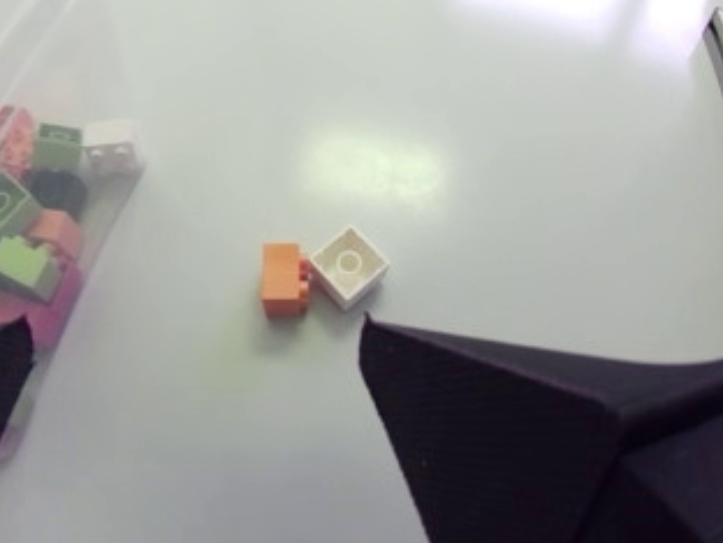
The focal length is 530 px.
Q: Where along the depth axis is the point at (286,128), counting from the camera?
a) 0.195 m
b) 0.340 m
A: b) 0.340 m
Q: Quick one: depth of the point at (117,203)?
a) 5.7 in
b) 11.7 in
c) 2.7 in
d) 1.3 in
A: b) 11.7 in
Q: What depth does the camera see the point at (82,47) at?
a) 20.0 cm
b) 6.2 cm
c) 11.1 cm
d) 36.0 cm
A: a) 20.0 cm
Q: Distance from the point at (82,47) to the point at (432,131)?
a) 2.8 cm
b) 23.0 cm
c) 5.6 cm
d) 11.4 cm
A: b) 23.0 cm
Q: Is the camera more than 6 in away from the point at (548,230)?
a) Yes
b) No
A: a) Yes
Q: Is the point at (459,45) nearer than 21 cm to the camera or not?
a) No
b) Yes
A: a) No
